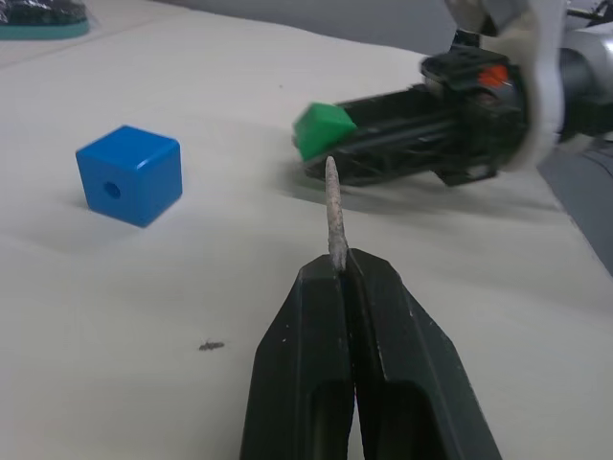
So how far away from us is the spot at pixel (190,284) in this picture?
5.4 inches
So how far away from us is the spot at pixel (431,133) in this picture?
6.6 inches
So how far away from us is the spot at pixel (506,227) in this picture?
7.8 inches
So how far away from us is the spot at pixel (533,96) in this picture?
6.4 inches
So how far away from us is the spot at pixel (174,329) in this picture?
4.8 inches
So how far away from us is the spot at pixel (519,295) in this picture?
6.2 inches
